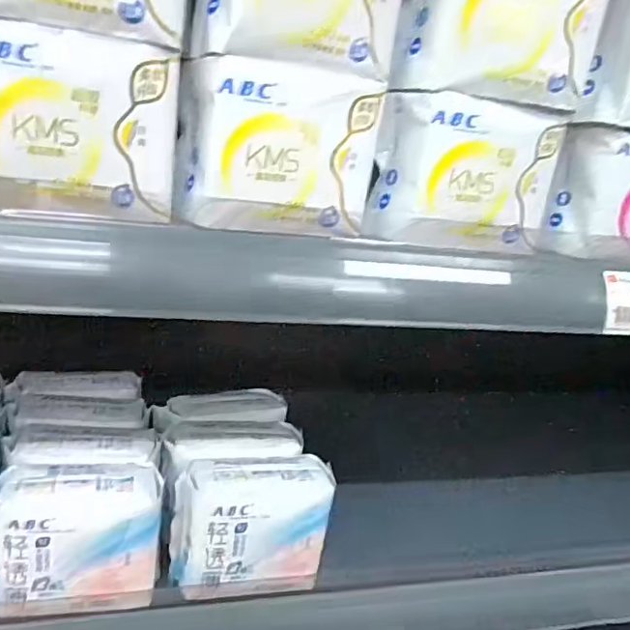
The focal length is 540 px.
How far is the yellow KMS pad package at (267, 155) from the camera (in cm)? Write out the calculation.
Edge pixels: (177, 141), (376, 141)
Physical span ≈ 11.0 cm
Span in the image = 376 - 177 = 199 px
Depth = focal length × physical span / span in the image = 540 × 11.0 / 199 = 29.8 cm
